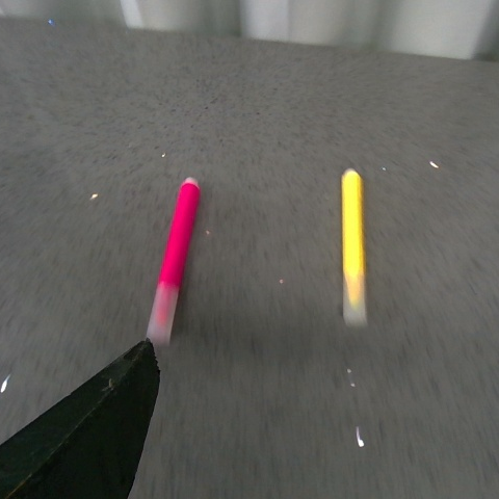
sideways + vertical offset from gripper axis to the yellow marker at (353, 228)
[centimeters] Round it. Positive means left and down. -3, 10
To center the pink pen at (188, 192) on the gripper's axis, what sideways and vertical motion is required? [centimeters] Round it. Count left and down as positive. 10, 7
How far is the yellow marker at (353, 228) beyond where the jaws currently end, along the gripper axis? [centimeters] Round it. 27
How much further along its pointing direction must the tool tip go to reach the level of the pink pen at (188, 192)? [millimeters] 286
